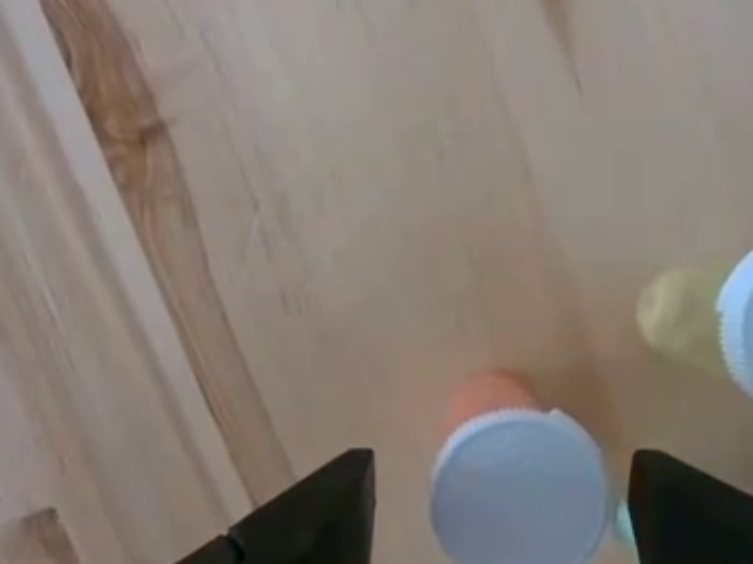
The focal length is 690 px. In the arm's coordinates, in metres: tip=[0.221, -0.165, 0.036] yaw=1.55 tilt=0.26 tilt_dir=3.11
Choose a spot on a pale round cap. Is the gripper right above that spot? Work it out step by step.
Pale round cap: at (521, 484)
Spot straight below the gripper: (516, 483)
Offset right in the image ≈ 0.000 m
Offset up in the image ≈ 0.003 m
Image right, in the arm's axes = (cos(yaw), sin(yaw)) = (cos(1.55), sin(1.55)) = (0.021, 1.000)
Image up, in the arm's axes = (-sin(yaw), cos(yaw)) = (-1.000, 0.021)
Move = offset right * image right + offset up * image up = 0.000 * (0.021, 1.000) + 0.003 * (-1.000, 0.021) = (-0.003, 0.000) m
Goal = tip + move = (0.221, -0.165) + (-0.003, 0.000) = (0.218, -0.165) m
Length of the move = sqrt((-0.003)^2 + 0.000^2) = 0.003 m
Lined up (within 0.02 m)? 0.003 < 0.02, so yes
